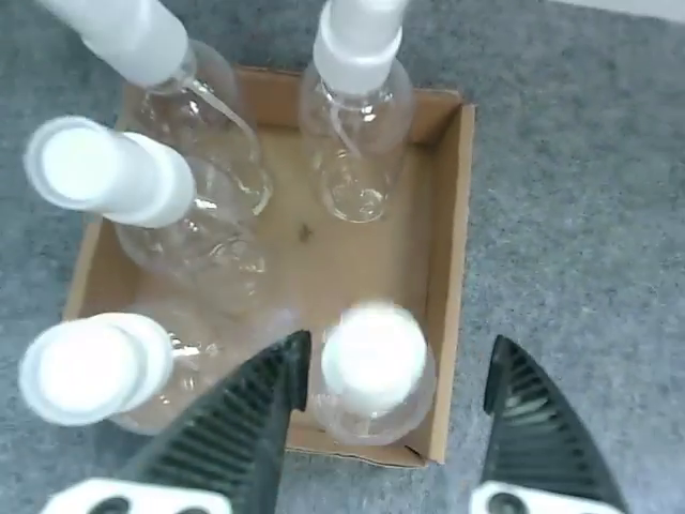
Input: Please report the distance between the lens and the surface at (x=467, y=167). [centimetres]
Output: Roughly 20.9 centimetres from the viewpoint.
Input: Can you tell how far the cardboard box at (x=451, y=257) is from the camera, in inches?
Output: It's 7.8 inches away.
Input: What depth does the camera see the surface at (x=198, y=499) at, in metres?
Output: That's 0.073 metres.
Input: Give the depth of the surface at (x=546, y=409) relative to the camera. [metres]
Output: Looks like 0.096 metres.
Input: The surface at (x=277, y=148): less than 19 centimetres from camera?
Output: Nope
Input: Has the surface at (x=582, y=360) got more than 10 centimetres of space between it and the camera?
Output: Yep
